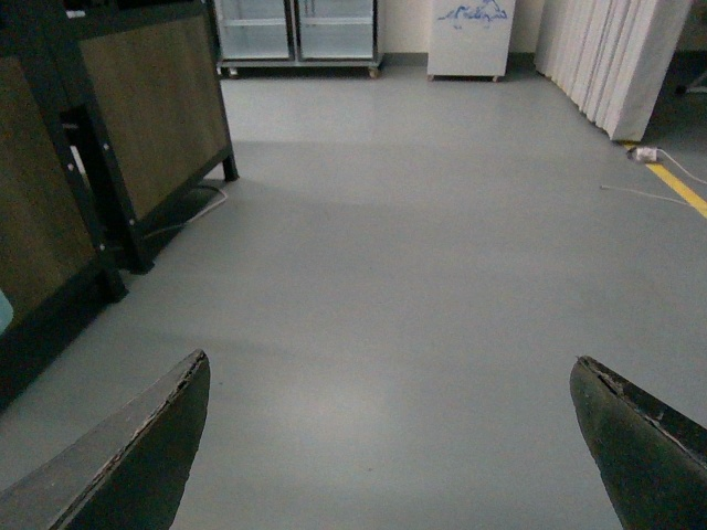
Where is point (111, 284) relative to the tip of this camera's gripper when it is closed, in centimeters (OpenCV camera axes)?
(-58.3, 1.1, 93.5)

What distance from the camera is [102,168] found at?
1003 mm

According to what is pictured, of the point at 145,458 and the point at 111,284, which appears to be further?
the point at 111,284

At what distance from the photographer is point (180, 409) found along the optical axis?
0.083 meters

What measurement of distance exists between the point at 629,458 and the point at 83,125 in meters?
1.140

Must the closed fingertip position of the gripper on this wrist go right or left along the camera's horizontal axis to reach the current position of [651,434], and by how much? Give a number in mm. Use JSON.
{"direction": "right", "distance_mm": 44}

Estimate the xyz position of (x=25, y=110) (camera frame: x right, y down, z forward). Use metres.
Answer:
(-0.620, -0.302, 0.823)

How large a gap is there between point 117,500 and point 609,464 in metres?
0.089

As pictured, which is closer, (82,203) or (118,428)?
(118,428)

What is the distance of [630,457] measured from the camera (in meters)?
0.081

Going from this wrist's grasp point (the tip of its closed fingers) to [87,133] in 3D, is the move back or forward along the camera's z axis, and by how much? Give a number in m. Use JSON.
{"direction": "forward", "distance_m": 0.863}

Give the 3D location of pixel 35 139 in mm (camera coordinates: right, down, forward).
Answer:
(-619, -255, 848)

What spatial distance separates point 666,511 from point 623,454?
11 mm

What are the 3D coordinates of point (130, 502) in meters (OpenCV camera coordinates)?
(-0.036, 0.038, 0.070)

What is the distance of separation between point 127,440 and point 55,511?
0.014 meters

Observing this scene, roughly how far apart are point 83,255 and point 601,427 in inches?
43.67

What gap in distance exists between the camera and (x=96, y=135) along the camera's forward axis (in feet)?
3.175

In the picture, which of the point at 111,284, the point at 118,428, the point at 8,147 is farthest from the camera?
the point at 111,284

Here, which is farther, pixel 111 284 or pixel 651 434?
pixel 111 284

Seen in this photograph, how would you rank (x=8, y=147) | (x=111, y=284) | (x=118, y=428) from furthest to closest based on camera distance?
(x=111, y=284), (x=8, y=147), (x=118, y=428)

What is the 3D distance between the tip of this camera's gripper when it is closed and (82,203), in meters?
1.068

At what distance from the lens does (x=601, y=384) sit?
0.290ft

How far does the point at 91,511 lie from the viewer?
61mm

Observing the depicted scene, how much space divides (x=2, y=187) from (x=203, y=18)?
36.93 inches

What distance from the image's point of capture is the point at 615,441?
0.084m

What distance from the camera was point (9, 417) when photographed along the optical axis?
780 mm

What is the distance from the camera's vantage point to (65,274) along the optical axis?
36.60 inches
